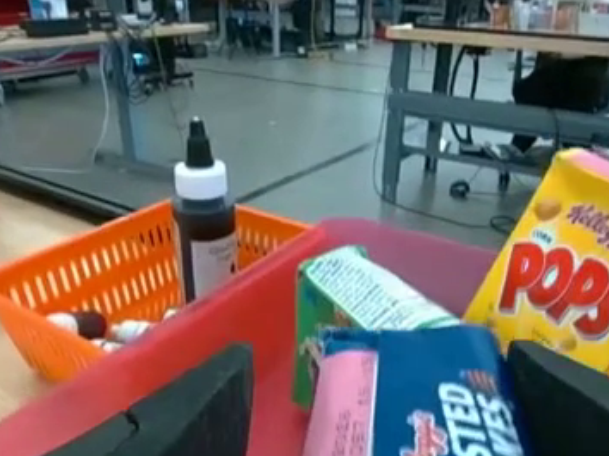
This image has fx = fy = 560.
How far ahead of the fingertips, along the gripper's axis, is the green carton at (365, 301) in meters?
0.098
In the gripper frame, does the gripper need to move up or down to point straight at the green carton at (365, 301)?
down
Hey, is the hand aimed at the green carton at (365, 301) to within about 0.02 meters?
no
